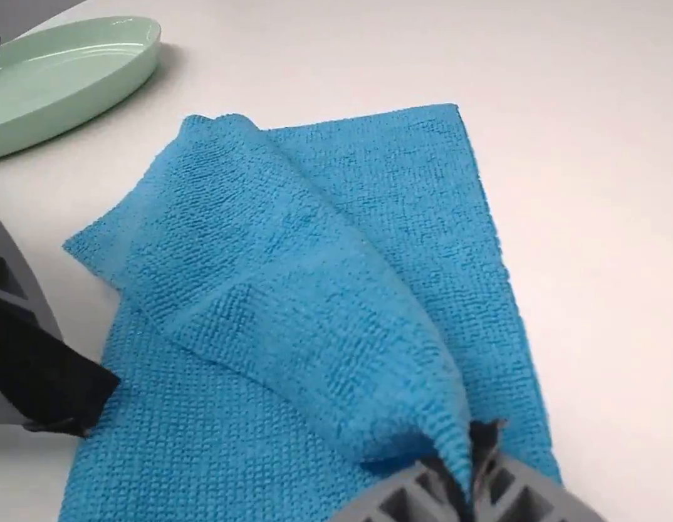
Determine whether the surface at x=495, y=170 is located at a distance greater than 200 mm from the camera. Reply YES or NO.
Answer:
YES
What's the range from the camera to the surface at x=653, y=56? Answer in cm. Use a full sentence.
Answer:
The estimated depth of the surface at x=653, y=56 from the camera is 30.5 cm.
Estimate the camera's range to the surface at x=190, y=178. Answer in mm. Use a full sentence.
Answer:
From the lens, the surface at x=190, y=178 is about 245 mm away.
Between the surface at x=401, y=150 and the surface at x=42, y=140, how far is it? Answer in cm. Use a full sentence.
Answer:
The distance from the surface at x=42, y=140 to the surface at x=401, y=150 is 20.2 cm.
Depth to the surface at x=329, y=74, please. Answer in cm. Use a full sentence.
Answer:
In camera coordinates, the surface at x=329, y=74 has a depth of 35.1 cm.
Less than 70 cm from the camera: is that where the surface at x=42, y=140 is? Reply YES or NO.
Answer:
YES
